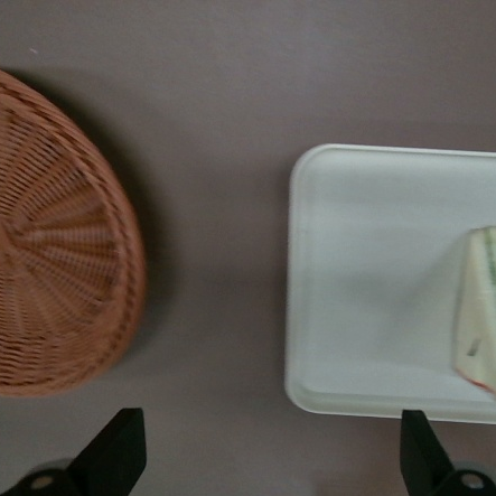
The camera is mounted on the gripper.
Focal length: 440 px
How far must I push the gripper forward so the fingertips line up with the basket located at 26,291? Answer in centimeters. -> 25.2
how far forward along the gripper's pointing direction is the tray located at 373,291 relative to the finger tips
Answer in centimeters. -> 23.7
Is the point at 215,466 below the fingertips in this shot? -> yes
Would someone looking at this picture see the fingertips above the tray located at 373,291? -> no
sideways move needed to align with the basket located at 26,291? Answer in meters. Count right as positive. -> -0.256
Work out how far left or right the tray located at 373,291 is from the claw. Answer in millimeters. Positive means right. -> 73
